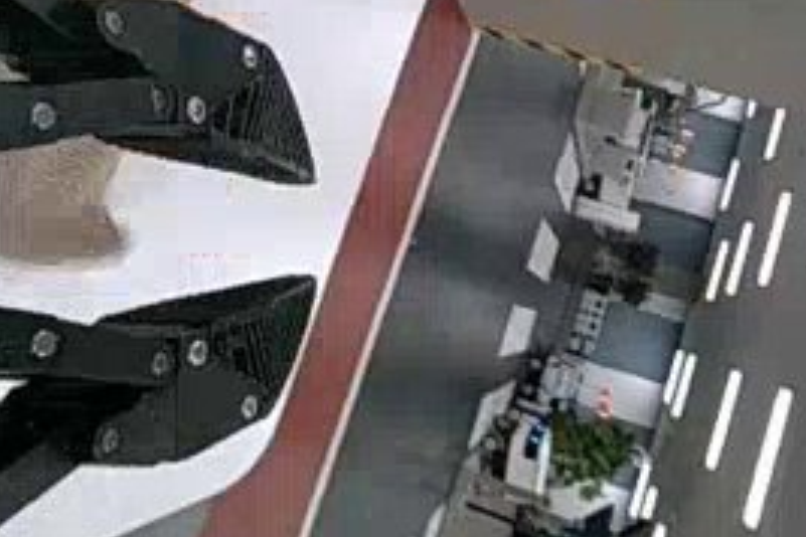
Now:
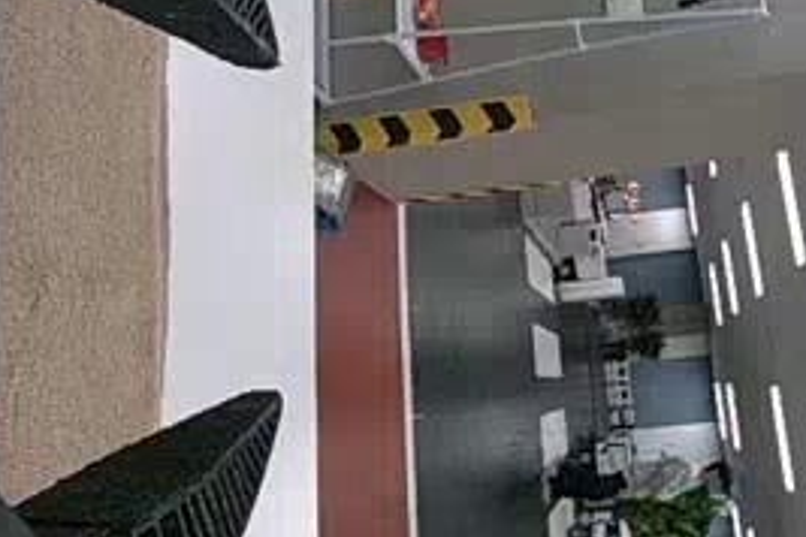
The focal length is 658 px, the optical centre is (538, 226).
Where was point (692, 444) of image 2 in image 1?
[635, 397]
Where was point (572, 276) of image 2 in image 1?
[594, 194]
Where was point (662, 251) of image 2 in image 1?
[684, 212]
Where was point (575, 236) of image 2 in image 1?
[613, 158]
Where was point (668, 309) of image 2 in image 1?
[665, 267]
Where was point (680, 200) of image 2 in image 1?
[722, 171]
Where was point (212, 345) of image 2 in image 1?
out of view
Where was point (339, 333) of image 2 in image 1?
hidden
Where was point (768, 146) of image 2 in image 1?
out of view
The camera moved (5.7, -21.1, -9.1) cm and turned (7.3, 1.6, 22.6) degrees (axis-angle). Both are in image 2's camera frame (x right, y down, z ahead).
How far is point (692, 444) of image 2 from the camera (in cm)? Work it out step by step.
Match in image 1: (635, 397)
Lens distortion: small
Corrected for the turn = (635, 397) rotated by (-7.3, -1.6, -22.6) degrees = (697, 437)
Parallax in y = 437 − 444 = -7 px, too small to triangulate
Depth by eye ≈ 1260.6 cm
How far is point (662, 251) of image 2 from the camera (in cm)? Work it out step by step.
Match in image 1: (684, 212)
Lens distortion: small
Corrected for the turn = (684, 212) rotated by (-7.3, -1.6, -22.6) degrees = (665, 242)
Parallax in y = 242 − 251 = -9 px, too small to triangulate
Depth by eye ≈ 1357.9 cm
